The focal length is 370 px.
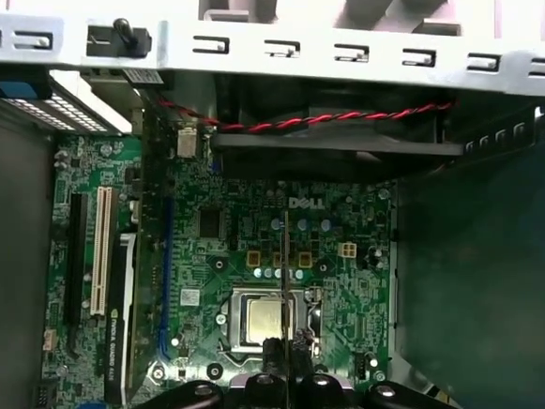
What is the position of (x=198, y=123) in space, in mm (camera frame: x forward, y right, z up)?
(236, -47, 52)

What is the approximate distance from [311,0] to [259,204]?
0.548 feet

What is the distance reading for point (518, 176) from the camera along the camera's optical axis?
162 millimetres

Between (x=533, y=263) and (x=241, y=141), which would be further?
(x=533, y=263)

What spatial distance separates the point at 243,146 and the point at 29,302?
7.92 inches

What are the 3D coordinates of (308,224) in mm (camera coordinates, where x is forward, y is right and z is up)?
(272, 26, -15)

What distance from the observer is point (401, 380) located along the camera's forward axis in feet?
0.921

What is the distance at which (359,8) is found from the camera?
0.291m

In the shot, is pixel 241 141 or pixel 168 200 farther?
pixel 168 200

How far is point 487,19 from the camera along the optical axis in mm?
309

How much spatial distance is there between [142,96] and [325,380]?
14.8cm

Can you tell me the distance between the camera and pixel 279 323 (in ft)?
0.850

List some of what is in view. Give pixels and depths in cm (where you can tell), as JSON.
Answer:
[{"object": "ram", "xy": [287, 266]}, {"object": "socket", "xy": [268, 318], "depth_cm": 25.9}]

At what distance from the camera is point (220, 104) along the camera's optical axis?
13.5 centimetres

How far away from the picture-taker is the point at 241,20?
25.1 centimetres

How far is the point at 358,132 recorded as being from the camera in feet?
0.427

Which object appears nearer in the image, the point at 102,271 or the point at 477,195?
the point at 477,195

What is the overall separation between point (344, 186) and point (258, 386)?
0.627ft
